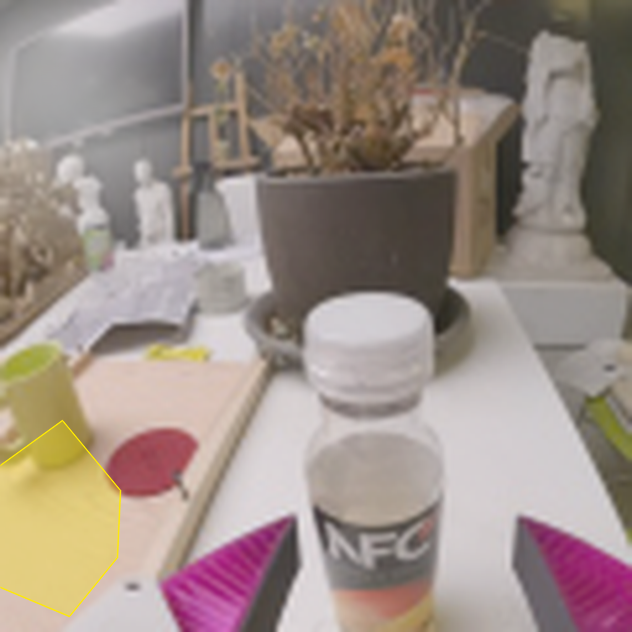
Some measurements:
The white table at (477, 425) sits 375 mm from the camera.
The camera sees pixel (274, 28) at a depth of 2185 mm.
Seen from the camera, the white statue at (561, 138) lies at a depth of 1777 mm.
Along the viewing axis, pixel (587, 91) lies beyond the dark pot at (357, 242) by 1243 mm.
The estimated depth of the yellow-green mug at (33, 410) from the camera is 341 mm.
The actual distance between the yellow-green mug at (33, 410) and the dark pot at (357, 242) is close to 338 mm.
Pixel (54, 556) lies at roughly 266 mm from the camera.
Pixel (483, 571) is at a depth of 237 mm.
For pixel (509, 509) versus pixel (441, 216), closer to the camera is pixel (509, 509).
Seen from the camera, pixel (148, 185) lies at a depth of 2323 mm.
